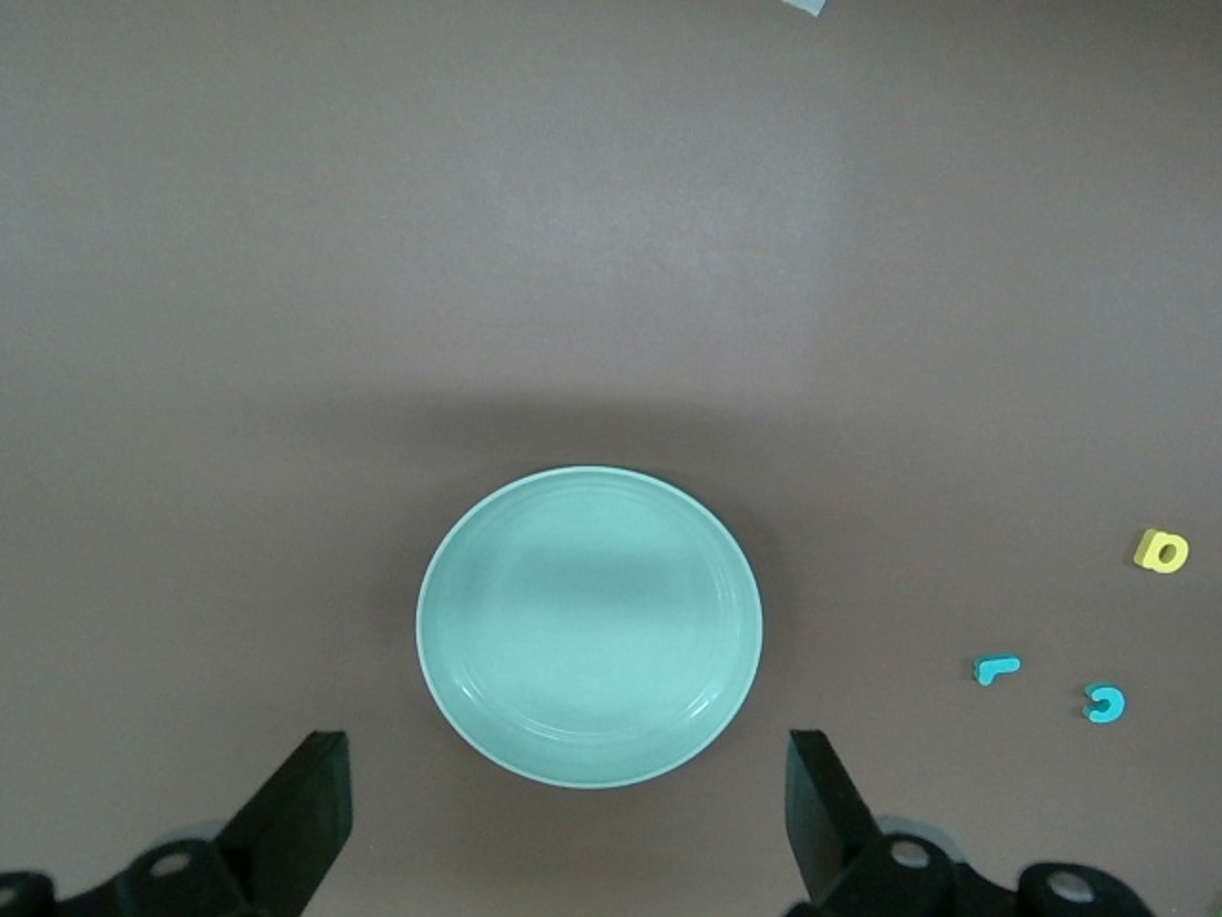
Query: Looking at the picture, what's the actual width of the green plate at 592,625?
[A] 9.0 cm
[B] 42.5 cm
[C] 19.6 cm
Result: C
